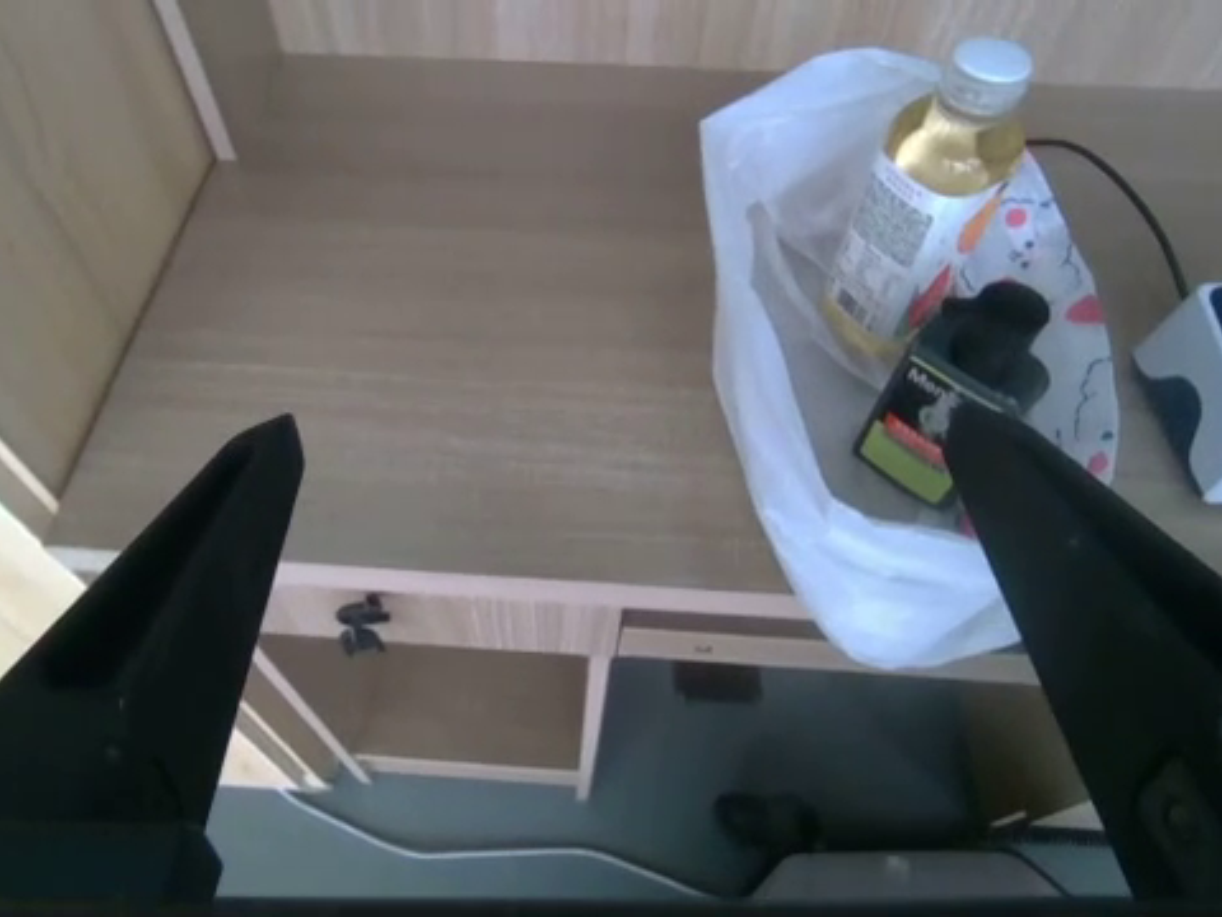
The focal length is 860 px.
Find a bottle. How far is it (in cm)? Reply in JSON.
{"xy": [953, 154], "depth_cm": 41.8}
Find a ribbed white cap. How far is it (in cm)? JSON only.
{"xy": [991, 67], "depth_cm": 39.3}
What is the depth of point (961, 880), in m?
1.00
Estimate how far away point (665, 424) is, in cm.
49.7
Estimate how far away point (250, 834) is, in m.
1.04
